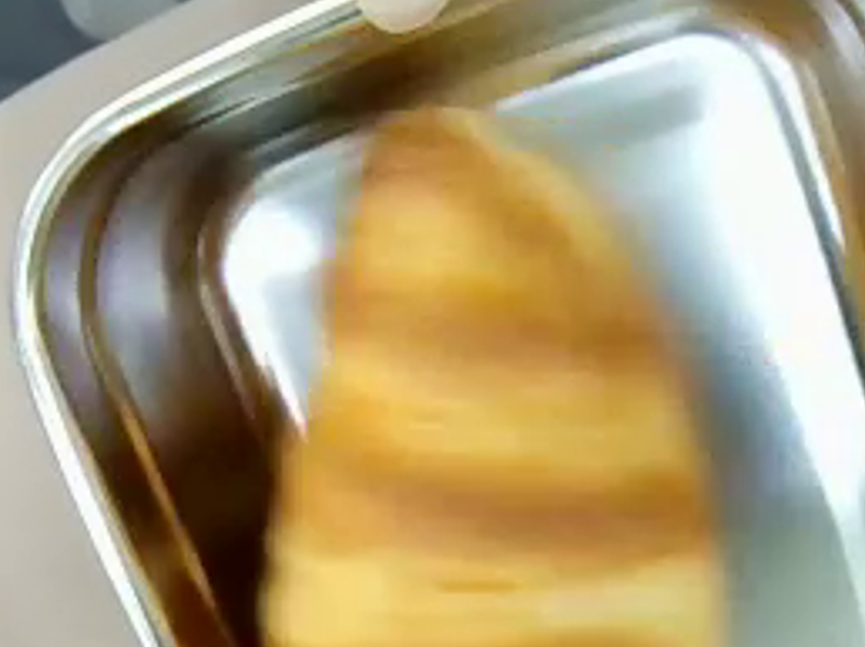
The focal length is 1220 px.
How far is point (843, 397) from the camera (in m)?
0.20
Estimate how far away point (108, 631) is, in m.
0.23
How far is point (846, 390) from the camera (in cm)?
20.5
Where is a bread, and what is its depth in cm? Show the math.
Pixel: (494, 578)
Endpoints: (266, 556), (719, 556)
Apparent size = 719 - 266 = 453 px
True size ~ 6.3 cm
Depth = focal length * true size / apparent size = 1220 * 6.3 / 453 = 17.0 cm
